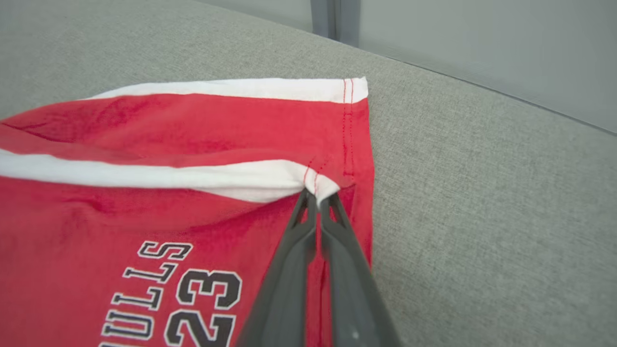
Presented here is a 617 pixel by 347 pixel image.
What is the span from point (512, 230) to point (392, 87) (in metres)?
0.12

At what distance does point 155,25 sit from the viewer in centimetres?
22.5

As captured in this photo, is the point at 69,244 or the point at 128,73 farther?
the point at 128,73

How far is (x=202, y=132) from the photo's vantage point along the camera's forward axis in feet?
0.53

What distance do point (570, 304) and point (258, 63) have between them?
0.26 m

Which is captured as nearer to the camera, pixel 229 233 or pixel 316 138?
pixel 229 233

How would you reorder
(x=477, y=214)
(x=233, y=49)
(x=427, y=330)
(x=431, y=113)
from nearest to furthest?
1. (x=427, y=330)
2. (x=477, y=214)
3. (x=431, y=113)
4. (x=233, y=49)

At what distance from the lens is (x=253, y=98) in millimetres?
174

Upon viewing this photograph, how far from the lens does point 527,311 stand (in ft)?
0.40

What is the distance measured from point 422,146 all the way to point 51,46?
0.36 meters

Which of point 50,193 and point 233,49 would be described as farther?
point 233,49

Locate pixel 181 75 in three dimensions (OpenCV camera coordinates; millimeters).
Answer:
(-104, -80, 191)

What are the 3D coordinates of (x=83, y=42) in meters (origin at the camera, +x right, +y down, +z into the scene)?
(-0.219, -0.128, 0.218)

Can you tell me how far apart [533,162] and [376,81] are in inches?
4.79

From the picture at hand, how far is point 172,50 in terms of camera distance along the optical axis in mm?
206

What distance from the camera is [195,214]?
131 millimetres

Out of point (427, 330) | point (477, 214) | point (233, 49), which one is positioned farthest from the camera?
point (233, 49)

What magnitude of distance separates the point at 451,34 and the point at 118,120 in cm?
50.2

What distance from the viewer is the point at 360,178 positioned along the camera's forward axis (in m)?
0.15

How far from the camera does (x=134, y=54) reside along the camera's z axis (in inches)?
8.10

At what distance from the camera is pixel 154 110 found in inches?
6.76

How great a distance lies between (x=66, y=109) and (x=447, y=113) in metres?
0.28

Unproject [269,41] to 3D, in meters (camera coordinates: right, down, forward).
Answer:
(-0.035, -0.120, 0.214)
